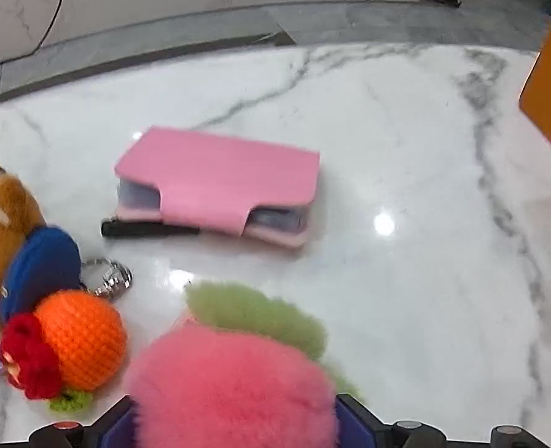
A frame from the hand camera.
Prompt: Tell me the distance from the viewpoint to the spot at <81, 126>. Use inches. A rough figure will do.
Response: 12in from the camera.

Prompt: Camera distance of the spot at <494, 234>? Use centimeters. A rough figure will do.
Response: 26cm, roughly.

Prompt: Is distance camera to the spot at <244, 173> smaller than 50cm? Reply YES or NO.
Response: YES

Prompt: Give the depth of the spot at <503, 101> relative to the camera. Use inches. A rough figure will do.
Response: The depth is 15in.

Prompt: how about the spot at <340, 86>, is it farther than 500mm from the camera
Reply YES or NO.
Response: NO

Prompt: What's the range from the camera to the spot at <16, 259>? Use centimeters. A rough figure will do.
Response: 16cm or so.

